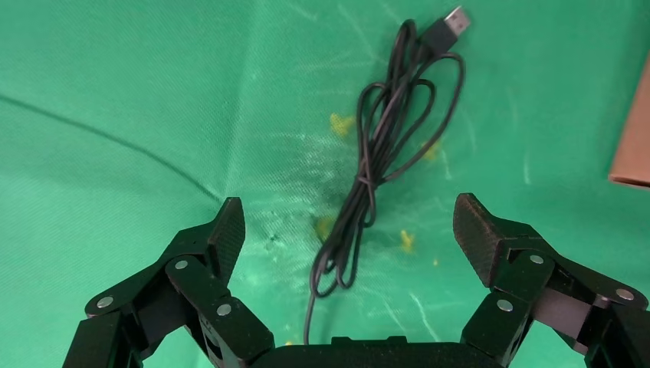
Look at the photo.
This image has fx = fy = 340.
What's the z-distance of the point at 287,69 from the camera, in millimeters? About 170 mm from the camera.
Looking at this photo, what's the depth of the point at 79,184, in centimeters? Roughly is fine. 16 cm, roughly.
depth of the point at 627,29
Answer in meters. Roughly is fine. Its depth is about 0.20 m.
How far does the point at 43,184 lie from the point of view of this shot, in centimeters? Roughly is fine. Roughly 16 cm from the viewpoint.
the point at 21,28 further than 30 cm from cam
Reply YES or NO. NO
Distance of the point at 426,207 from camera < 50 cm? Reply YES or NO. YES
